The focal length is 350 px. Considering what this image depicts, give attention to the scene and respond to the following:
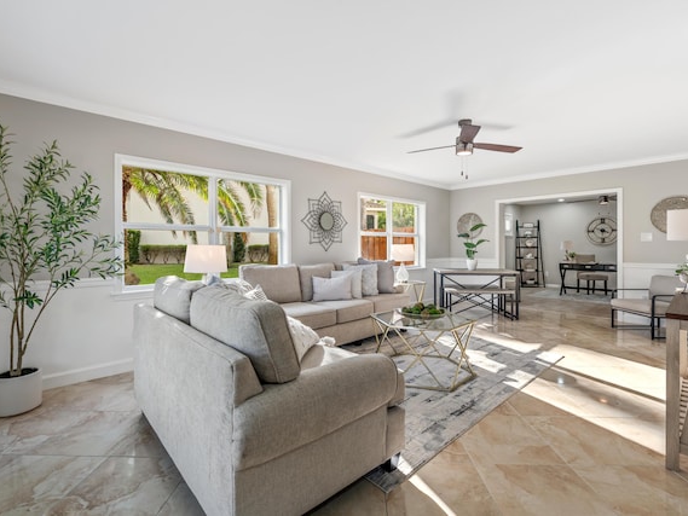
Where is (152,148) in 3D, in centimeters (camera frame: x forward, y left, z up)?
(349, 190, 109)

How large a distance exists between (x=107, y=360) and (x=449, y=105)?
3885mm

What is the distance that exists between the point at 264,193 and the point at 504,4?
3.31 m

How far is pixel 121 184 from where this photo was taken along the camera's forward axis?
10.8 feet

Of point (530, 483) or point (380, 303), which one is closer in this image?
point (530, 483)

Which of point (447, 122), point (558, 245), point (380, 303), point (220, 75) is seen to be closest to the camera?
point (220, 75)

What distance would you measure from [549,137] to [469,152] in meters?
1.34

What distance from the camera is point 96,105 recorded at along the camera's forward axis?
3.10 m

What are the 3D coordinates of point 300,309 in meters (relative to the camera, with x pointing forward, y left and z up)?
(3.59, 0.45, -0.53)

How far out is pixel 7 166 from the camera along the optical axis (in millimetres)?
2714

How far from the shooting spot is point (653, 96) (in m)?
3.01

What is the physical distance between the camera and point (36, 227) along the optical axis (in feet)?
9.28

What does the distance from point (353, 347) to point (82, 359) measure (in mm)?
2573

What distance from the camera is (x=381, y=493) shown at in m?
1.65

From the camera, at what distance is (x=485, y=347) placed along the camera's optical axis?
3.94 m

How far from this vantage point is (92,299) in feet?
10.3

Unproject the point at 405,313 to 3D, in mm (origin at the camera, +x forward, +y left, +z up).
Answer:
(3034, -530, -479)

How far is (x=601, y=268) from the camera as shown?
8.05 meters

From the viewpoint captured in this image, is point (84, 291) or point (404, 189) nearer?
point (84, 291)

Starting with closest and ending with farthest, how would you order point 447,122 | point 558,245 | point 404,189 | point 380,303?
point 447,122, point 380,303, point 404,189, point 558,245

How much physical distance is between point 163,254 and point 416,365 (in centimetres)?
285

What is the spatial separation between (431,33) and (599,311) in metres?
6.08

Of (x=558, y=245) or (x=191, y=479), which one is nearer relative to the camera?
(x=191, y=479)
